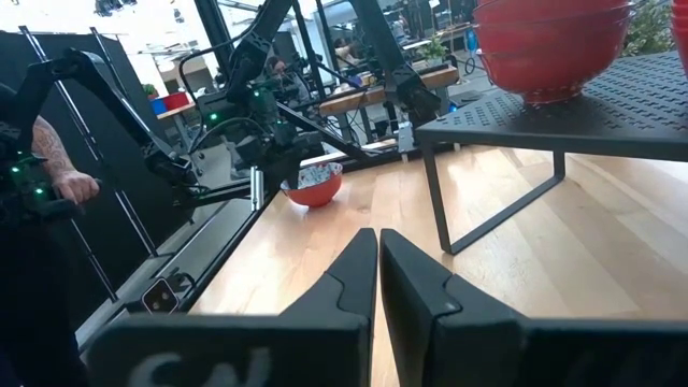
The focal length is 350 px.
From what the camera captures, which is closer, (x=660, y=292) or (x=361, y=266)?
(x=361, y=266)

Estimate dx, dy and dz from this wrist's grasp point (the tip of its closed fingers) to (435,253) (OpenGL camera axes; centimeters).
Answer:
(10.4, -5.5, -32.5)

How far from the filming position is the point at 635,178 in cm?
44.9

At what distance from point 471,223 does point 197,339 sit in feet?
1.54

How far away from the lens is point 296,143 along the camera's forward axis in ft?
2.18

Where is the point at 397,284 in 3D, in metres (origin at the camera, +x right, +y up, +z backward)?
(0.013, -0.022, -0.085)

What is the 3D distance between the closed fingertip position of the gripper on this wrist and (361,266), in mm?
30

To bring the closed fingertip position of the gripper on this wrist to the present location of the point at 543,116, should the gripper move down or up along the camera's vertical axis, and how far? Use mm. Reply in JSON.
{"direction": "up", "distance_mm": 84}

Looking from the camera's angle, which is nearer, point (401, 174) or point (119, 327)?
point (119, 327)

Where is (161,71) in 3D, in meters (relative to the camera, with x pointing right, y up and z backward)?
(-1.619, 1.092, -3.091)

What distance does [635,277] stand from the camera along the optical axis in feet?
1.03

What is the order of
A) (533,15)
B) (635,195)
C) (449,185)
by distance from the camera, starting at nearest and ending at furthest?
(533,15)
(635,195)
(449,185)

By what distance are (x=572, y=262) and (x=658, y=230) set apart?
0.10 metres

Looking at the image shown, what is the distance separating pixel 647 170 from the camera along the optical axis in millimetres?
456

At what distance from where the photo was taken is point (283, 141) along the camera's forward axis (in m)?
0.65

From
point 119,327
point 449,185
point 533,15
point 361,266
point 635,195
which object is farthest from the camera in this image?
point 449,185

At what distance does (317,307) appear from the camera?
6.1cm

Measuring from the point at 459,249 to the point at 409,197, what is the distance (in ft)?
0.60

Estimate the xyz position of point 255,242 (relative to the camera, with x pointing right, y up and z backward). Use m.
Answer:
(-0.155, -0.084, -0.612)

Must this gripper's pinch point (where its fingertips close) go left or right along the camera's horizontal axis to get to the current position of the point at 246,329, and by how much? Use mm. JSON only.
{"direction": "left", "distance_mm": 20}

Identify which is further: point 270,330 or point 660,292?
point 660,292

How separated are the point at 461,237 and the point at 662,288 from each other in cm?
19.4

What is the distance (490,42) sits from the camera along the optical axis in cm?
32.0

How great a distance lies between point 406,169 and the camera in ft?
2.28

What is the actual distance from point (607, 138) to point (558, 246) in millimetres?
195

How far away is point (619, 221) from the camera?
0.39 meters

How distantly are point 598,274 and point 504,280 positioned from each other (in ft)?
0.27
